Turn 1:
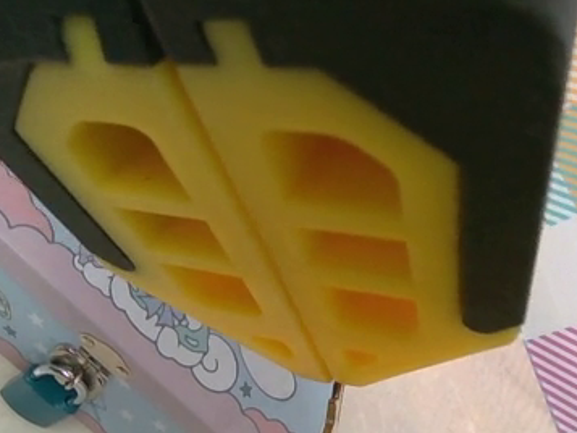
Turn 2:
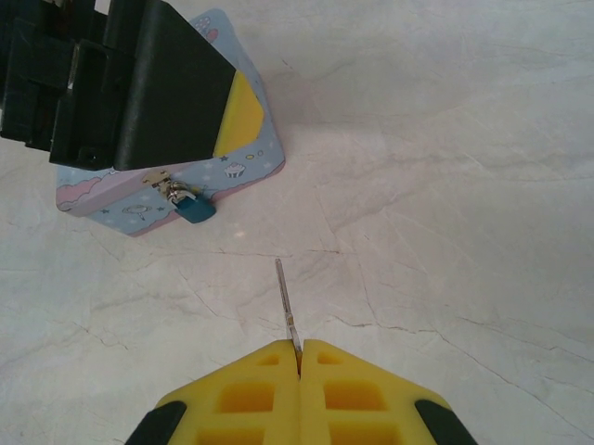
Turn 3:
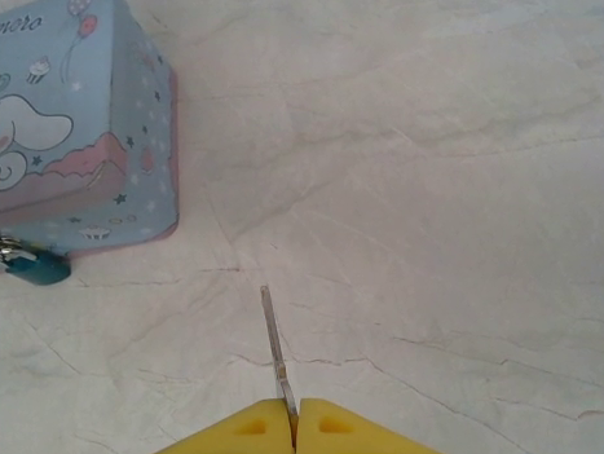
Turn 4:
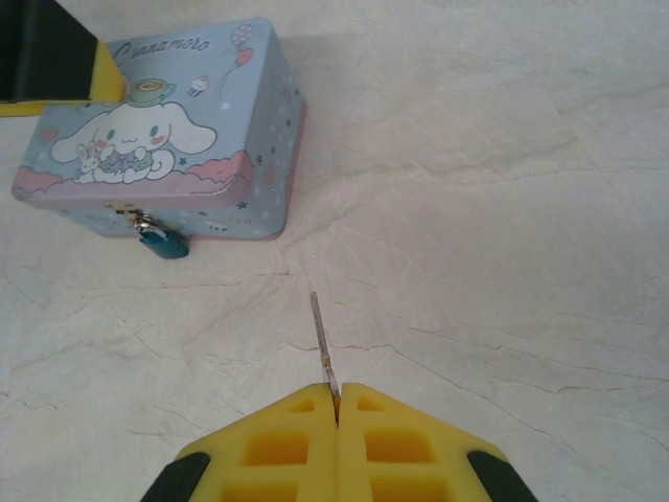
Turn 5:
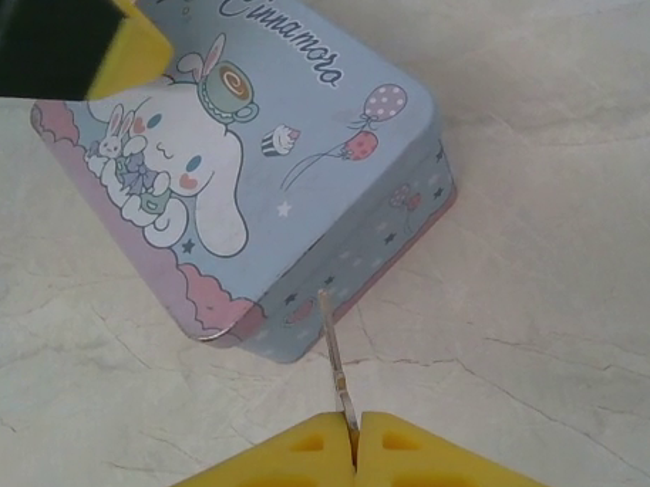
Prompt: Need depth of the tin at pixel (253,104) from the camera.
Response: 23.3 cm.

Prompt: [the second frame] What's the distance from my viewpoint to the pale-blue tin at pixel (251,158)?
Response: 28.1 cm.

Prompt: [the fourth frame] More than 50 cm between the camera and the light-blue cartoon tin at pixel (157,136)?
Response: Nope.

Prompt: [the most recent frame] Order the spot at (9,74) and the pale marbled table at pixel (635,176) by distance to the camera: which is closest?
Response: The spot at (9,74).

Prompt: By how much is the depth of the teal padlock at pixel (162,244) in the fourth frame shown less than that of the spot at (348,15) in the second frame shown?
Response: 5.8 cm.

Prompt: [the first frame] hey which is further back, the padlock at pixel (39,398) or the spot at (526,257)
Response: The padlock at pixel (39,398).

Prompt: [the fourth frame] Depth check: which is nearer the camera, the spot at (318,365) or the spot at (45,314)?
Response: The spot at (318,365).

